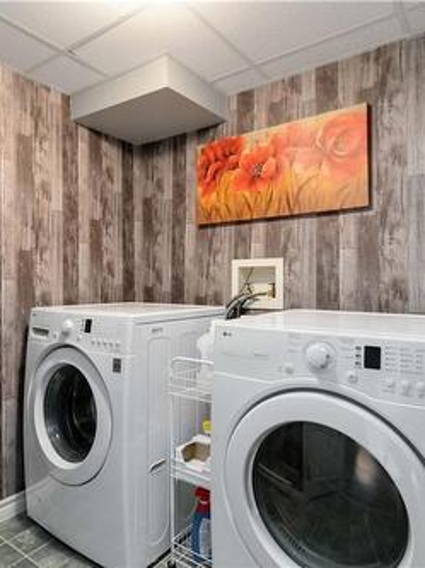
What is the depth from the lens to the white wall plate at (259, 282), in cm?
191.7
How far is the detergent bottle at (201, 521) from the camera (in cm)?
137.3
